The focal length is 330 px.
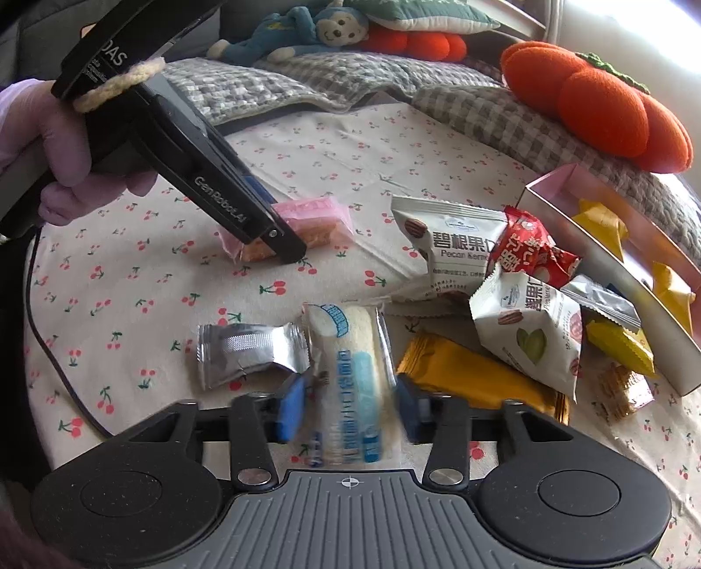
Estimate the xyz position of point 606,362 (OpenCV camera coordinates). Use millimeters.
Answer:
(183, 43, 180)

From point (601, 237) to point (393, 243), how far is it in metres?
0.202

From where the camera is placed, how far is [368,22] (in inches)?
20.03

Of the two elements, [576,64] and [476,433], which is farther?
[576,64]

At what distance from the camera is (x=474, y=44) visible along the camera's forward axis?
63.8 centimetres

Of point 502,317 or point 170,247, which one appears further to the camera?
point 170,247

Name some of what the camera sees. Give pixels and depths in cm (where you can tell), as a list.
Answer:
- orange cushion (605, 105)
- red packet (526, 254): 20.2 cm
- orange bar (473, 381): 16.3 cm
- silver packet (246, 350): 16.1 cm

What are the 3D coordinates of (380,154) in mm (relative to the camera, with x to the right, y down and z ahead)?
(33, -171, 351)

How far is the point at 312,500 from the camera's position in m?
0.051

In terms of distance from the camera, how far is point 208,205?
0.131m

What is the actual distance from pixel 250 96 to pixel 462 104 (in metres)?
0.305

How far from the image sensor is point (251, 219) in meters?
0.148

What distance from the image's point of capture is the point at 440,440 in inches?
2.75

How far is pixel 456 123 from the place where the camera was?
16.66 inches

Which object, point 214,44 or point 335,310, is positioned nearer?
point 335,310

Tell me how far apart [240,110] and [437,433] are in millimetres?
402

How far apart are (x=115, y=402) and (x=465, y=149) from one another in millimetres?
470

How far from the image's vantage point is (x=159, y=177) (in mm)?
291
